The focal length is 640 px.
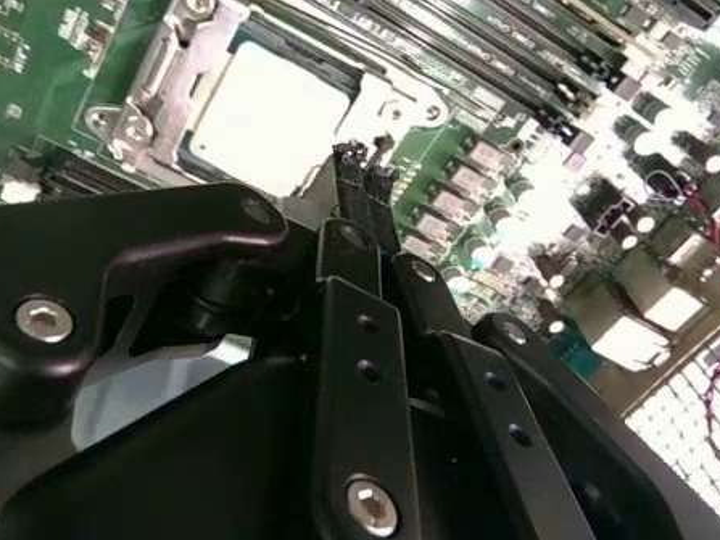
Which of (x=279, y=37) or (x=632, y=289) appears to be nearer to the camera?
(x=279, y=37)

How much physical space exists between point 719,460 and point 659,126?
0.342 ft

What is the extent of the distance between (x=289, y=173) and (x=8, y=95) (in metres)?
0.094

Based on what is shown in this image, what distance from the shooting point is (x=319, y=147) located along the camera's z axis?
0.205 meters

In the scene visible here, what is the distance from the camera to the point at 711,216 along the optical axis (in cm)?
21.6

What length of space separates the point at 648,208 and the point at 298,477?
0.674 feet

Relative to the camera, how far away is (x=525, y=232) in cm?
24.0

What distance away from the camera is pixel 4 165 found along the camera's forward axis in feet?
0.673

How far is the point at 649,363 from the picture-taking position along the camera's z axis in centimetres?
24.1

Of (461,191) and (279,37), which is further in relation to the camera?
(461,191)

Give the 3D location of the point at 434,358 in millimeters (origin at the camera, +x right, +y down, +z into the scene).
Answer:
(12, 14, 106)

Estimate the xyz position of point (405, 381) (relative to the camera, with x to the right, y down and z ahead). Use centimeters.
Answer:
(0.6, 1.5, 8.9)

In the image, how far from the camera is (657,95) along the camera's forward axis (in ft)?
0.705

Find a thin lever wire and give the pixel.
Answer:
(303,10)

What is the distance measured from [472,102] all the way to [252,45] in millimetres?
74

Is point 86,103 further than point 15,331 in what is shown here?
Yes

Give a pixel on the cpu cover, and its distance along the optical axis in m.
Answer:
(166, 55), 0.183 m

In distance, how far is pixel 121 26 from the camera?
0.184 meters

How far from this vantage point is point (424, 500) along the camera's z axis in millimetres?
81
